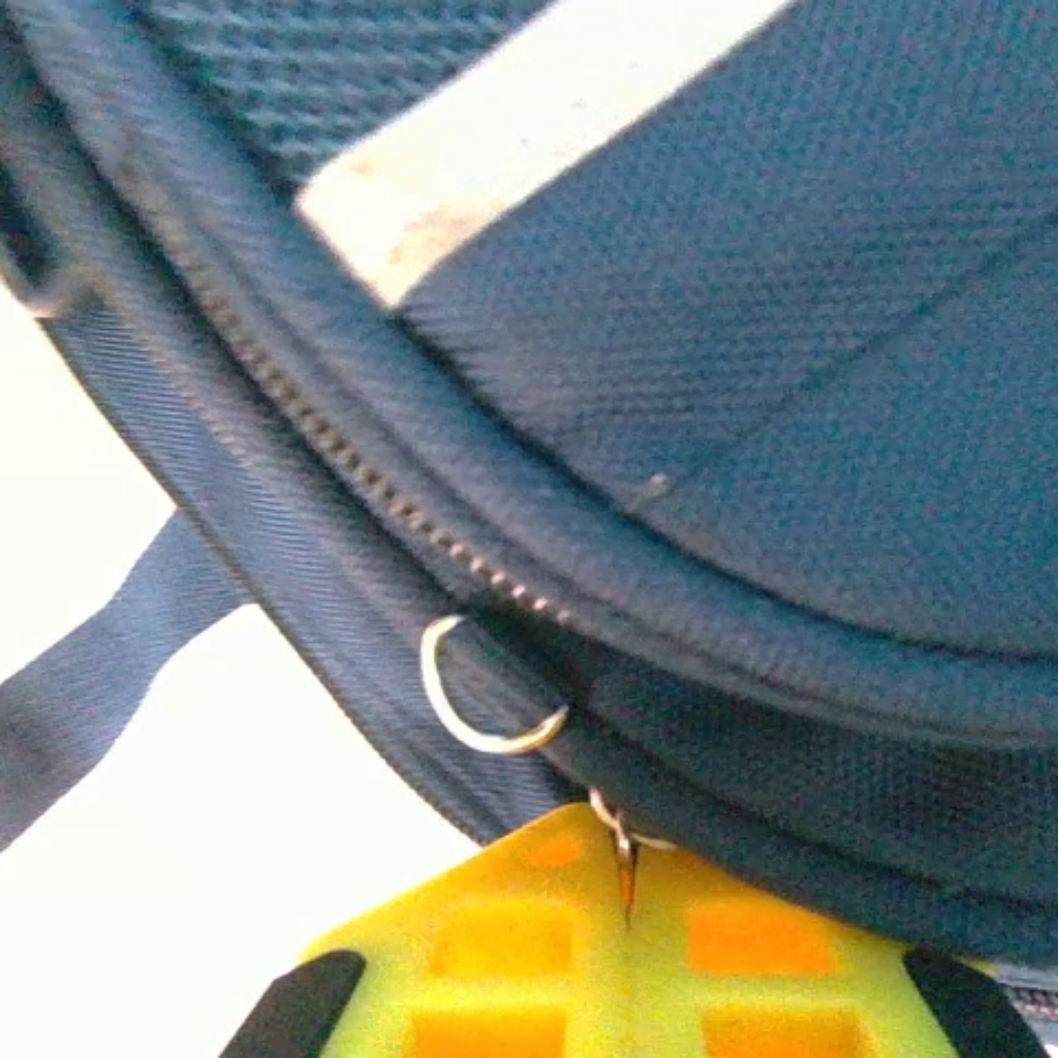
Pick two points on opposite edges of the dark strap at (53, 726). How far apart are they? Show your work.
True size ≈ 2.2 cm
Edges: (10, 679), (91, 768)
Size in the image = √((91 − 10)² + (768 − 679)²) = 120 px
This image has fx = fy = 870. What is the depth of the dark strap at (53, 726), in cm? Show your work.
Depth = focal length × true size ÷ size in the image = 870 × 2.2 ÷ 120 = 16.0 cm
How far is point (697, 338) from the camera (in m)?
0.061
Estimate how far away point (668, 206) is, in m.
0.060
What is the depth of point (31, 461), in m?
0.168
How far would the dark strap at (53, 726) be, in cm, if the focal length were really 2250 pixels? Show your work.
Depth = focal length × true size ÷ size in the image = 2250 × 2.2 ÷ 120 = 41.2 cm
